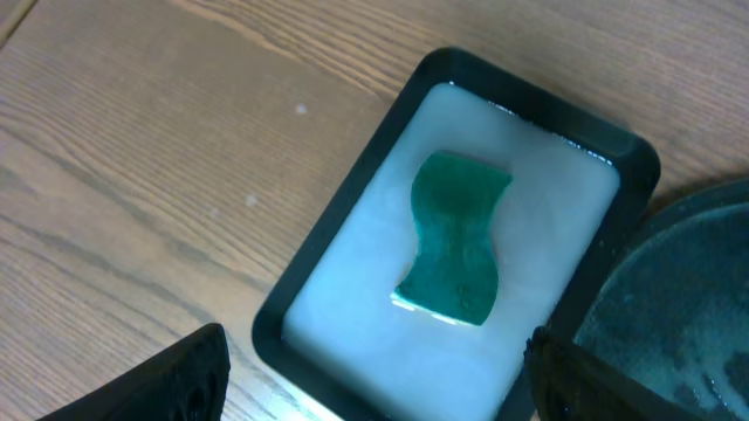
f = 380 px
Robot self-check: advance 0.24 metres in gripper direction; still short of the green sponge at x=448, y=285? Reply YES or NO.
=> NO
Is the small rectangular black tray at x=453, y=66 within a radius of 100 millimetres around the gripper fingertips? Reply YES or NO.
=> NO
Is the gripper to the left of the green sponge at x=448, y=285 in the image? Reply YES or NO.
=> YES
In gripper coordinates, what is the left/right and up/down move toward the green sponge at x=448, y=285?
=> right: 0.049 metres and down: 0.090 metres
